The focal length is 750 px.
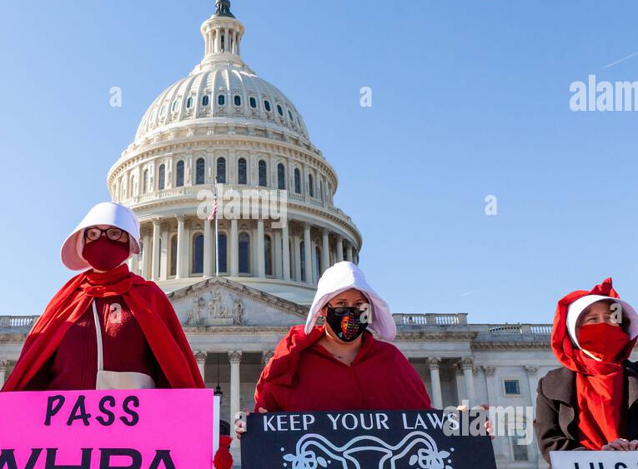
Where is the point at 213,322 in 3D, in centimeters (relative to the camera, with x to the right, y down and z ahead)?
(-684, 574, 4813)

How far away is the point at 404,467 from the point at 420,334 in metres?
47.2

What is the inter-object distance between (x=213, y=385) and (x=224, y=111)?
31706 millimetres

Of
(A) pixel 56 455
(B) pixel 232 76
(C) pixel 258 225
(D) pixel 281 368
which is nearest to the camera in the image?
(A) pixel 56 455

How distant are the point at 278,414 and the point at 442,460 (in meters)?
0.96

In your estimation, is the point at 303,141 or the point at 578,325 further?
the point at 303,141

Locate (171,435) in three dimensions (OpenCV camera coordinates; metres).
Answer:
(-0.82, 1.12, 4.09)

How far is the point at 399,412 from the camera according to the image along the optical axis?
4452 millimetres

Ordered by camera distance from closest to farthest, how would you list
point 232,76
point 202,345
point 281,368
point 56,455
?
point 56,455 → point 281,368 → point 202,345 → point 232,76

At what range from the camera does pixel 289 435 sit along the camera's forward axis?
431cm

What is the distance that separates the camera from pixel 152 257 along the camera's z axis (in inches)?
2454

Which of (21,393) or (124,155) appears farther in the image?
(124,155)

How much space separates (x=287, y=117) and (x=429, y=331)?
107ft

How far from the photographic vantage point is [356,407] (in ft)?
19.4

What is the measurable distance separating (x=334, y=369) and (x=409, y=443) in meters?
1.78

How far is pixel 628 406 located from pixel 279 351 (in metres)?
2.90

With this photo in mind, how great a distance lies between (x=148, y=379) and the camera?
5.57 metres

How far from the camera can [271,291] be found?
58.2 metres

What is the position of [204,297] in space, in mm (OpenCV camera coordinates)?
(-7578, 4190, 49019)

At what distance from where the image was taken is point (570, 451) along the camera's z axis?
16.9 ft

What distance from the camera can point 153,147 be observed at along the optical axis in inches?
2697

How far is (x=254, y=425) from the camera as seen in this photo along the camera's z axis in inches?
171

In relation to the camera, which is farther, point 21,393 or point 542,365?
point 542,365
